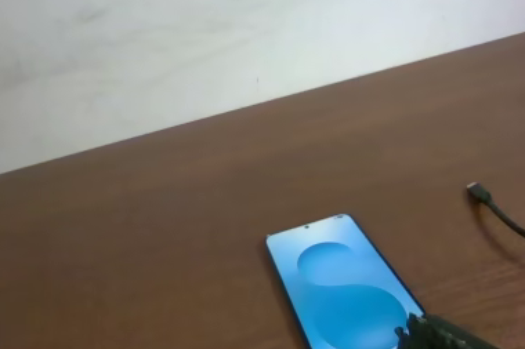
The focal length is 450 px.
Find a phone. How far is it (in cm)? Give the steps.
Pixel: (352, 301)
Edges: (304, 332), (407, 290)
Size in pixels = √((407 − 304)² + (332 − 290)²) = 111 px
Physical size ≈ 7.5 cm
Distance = focal length × physical size / size in pixels = 450 × 7.5 / 111 = 30.4 cm
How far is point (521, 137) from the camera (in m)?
0.417
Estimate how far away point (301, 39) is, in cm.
60.2
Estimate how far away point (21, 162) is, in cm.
64.5
